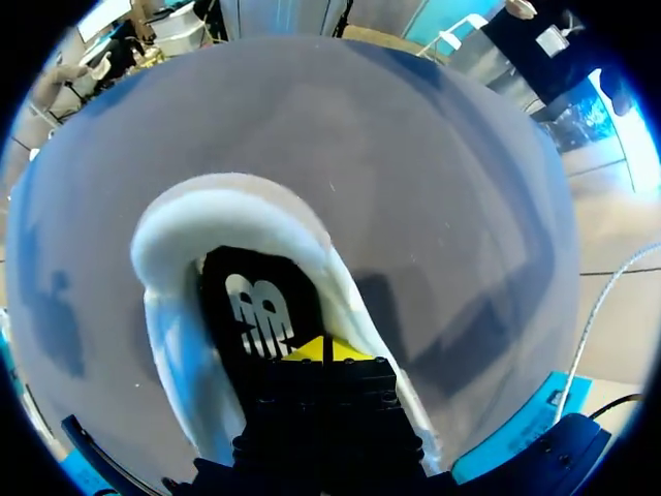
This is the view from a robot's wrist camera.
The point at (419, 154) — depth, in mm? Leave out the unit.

190

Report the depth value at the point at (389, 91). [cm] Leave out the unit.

19.3

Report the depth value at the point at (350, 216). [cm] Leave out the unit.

17.0

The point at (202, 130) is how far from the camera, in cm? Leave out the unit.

15.1

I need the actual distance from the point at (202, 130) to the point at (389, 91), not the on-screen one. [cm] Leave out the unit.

20.3

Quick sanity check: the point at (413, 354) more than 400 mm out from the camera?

No.

